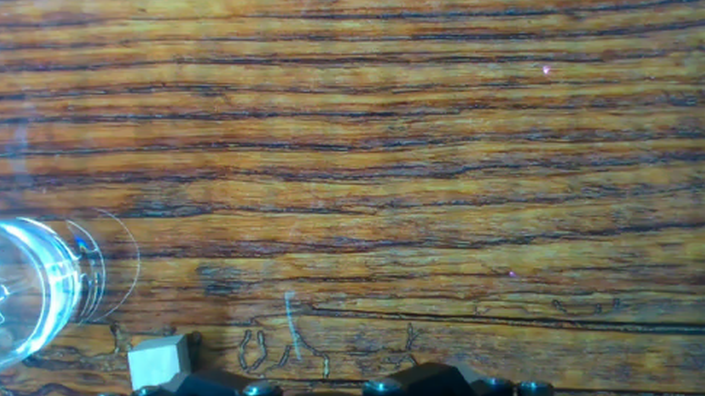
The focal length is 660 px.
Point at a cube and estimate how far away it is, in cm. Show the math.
Position in the image: (156, 366)
Opposite edges: (129, 367), (188, 356)
Apparent size = √((188 - 129)² + (367 - 356)²) = 60 px
Physical size ≈ 3.4 cm
Distance from the camera = focal length · physical size / apparent size = 660 · 3.4 / 60 = 37.4 cm
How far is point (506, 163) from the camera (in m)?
0.413
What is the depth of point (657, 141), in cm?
41.2
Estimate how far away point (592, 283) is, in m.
0.411
